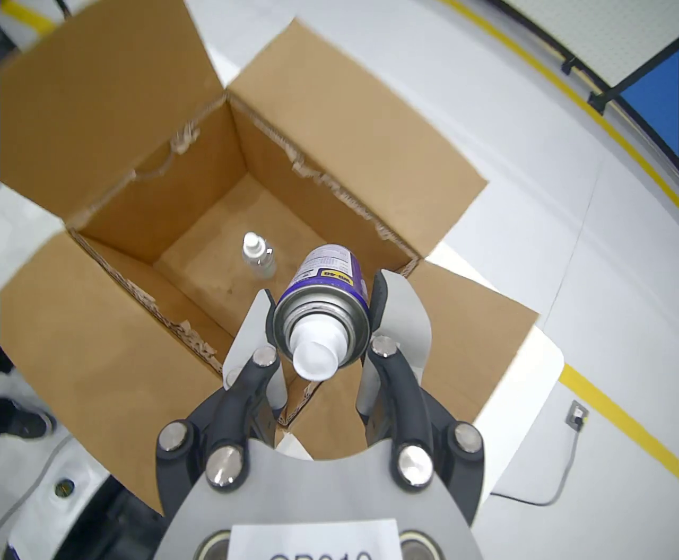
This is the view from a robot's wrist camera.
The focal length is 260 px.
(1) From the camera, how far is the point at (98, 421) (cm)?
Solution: ~21.5 cm
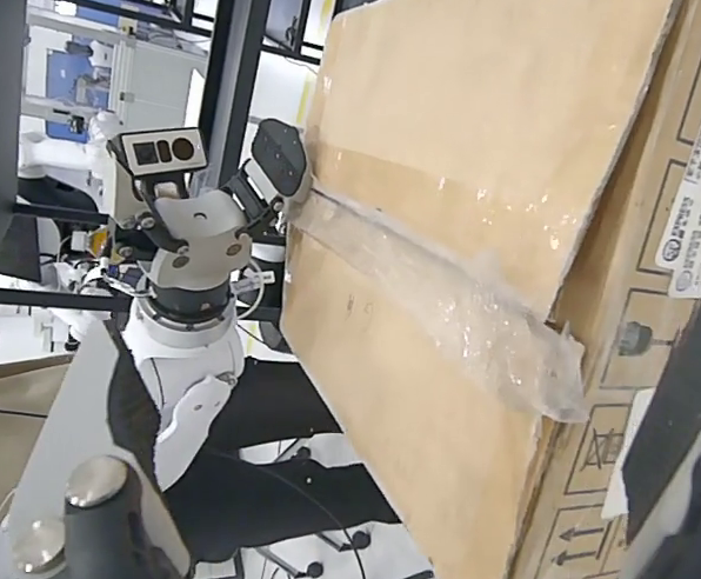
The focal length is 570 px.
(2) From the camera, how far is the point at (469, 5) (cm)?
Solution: ~22.4 cm
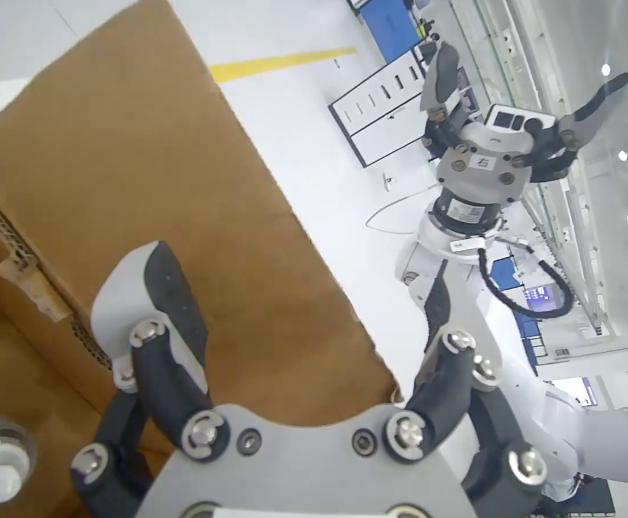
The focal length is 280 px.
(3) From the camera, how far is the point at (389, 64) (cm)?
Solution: ~222.8 cm
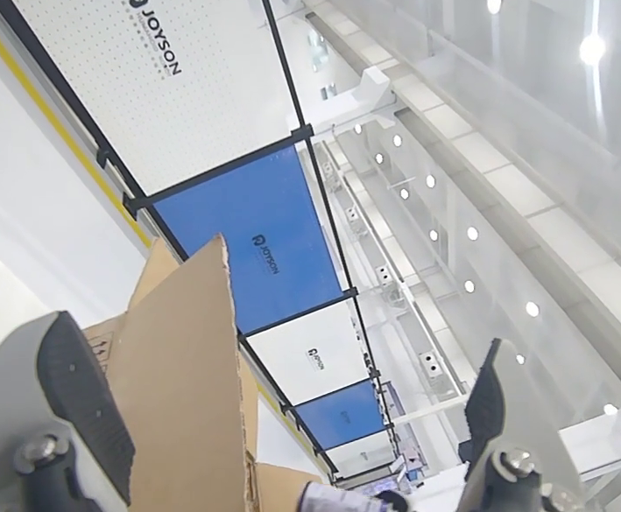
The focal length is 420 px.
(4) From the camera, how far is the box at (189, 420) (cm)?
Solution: ~21.3 cm
